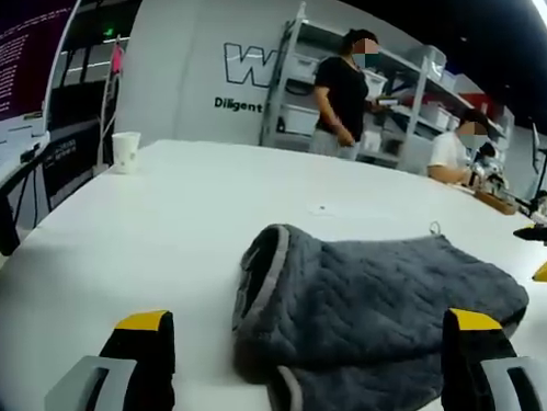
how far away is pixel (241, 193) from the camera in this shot roughly 43.5 centimetres
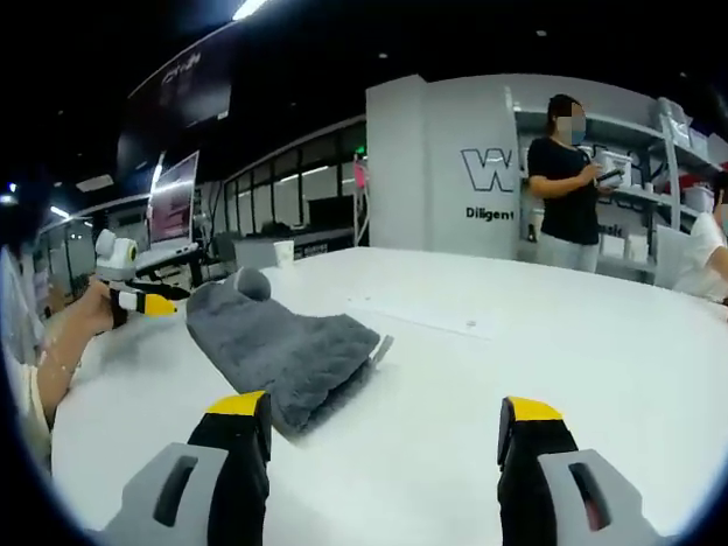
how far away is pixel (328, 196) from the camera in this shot roughly 403.5 centimetres
